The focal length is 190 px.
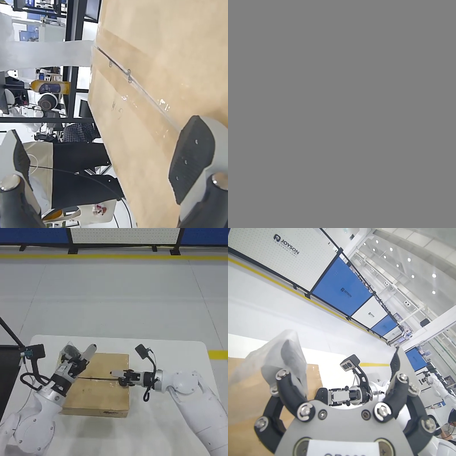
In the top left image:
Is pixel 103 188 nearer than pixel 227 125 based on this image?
No

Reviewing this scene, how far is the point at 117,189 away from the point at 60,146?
0.356 metres

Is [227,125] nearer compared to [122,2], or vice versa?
[227,125]

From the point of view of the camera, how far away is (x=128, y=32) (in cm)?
18.8

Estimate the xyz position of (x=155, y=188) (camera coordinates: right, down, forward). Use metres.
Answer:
(0.034, 0.063, 0.155)

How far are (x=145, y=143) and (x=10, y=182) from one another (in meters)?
0.115

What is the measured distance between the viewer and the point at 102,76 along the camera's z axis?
262 millimetres

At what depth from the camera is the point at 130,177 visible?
19.4 cm

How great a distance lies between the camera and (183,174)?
89 mm

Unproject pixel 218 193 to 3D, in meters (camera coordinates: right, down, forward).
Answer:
(0.038, 0.029, 0.067)

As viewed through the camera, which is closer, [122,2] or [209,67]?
[209,67]

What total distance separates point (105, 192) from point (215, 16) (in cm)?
93.6

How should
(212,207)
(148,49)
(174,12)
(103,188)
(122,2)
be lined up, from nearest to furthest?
(212,207) → (174,12) → (148,49) → (122,2) → (103,188)

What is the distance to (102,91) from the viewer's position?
26.4 centimetres

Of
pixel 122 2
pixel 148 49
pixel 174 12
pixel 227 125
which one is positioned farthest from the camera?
pixel 122 2

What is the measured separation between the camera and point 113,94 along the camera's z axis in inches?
9.06

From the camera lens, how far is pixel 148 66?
15.7 centimetres

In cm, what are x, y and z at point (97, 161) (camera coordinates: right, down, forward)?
(-8.4, 24.7, 96.2)

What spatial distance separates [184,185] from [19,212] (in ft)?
0.227

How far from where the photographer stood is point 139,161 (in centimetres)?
17.8

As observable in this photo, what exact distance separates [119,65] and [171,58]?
0.297ft

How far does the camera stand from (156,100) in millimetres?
150

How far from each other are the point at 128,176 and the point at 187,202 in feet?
0.416
